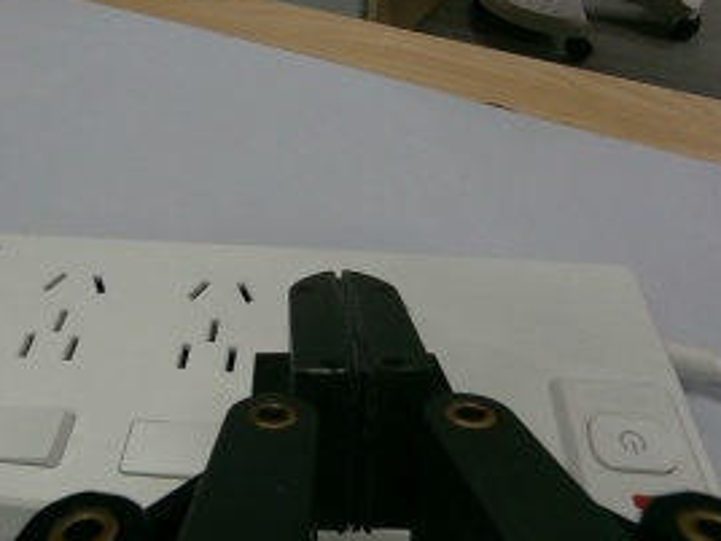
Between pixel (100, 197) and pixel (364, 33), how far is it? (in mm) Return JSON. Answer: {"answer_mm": 221}
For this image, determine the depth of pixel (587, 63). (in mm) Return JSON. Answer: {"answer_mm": 1614}
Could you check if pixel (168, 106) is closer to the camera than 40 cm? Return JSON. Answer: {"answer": true}
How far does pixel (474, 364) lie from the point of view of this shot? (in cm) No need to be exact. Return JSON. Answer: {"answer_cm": 16}
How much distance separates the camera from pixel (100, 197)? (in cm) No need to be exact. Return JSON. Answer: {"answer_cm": 23}
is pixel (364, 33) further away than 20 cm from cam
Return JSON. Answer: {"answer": true}
